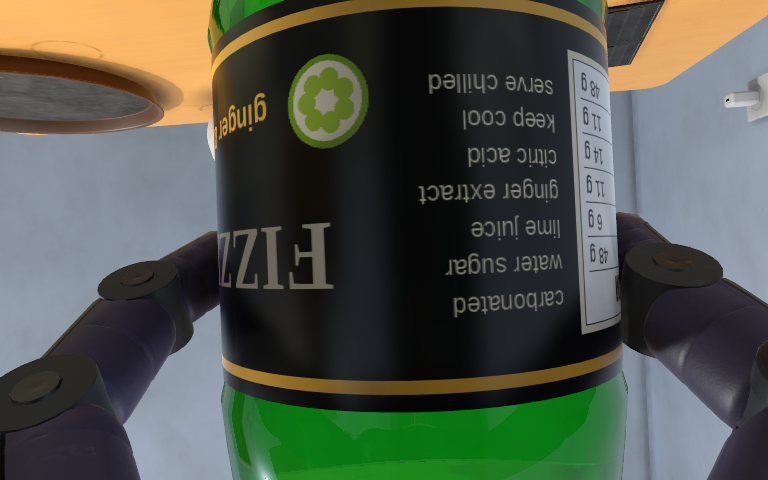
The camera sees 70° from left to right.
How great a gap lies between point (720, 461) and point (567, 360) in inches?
0.97

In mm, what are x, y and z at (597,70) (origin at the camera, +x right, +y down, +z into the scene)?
(39, -31, 101)

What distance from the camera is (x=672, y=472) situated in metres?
1.735

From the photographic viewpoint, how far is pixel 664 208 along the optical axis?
168.9 cm

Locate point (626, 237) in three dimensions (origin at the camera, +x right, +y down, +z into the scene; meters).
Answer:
(0.052, -0.001, 0.118)

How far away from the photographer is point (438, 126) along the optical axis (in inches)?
3.32

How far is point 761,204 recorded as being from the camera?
114.6 centimetres

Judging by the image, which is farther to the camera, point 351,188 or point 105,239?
point 105,239

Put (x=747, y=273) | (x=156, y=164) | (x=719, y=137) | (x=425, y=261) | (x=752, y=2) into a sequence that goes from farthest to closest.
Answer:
(x=156, y=164) → (x=719, y=137) → (x=747, y=273) → (x=752, y=2) → (x=425, y=261)

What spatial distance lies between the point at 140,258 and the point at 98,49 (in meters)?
1.754

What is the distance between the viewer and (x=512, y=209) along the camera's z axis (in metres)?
0.086

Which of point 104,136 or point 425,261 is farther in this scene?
point 104,136

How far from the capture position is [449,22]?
0.085 meters

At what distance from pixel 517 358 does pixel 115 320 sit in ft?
0.240

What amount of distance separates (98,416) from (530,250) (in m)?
0.071

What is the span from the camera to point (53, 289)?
7.445 feet

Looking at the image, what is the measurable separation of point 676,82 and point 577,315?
5.652 ft

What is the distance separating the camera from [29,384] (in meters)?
0.087

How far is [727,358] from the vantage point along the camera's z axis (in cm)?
8.6

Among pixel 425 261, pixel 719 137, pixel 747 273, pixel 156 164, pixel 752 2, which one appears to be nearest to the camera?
pixel 425 261

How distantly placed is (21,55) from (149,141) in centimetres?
167.8

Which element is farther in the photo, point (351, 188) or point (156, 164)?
point (156, 164)

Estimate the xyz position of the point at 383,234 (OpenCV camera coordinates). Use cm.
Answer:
(0.0, -0.1, 8.5)
